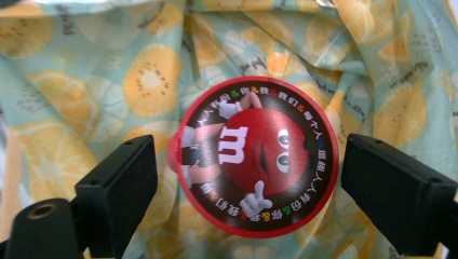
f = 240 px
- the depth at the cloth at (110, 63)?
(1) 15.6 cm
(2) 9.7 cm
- (1) 15.6 cm
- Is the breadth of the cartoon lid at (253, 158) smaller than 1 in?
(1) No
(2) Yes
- (1) No
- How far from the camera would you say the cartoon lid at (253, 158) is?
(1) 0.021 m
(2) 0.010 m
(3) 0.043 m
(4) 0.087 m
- (4) 0.087 m
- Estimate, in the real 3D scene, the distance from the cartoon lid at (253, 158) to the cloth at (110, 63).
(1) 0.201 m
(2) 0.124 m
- (2) 0.124 m
